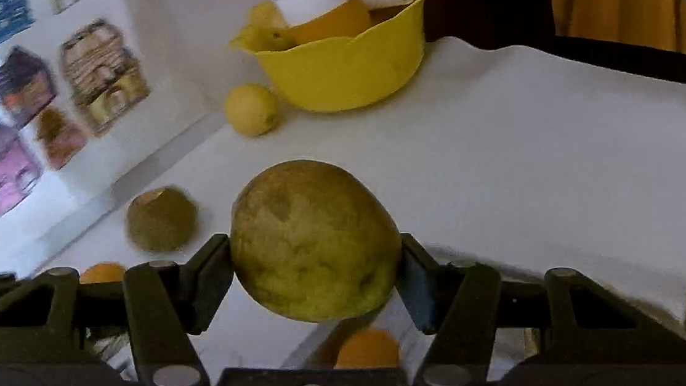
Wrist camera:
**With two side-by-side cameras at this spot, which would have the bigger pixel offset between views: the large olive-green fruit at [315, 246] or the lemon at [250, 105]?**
the large olive-green fruit

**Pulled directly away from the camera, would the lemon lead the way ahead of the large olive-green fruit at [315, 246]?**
yes

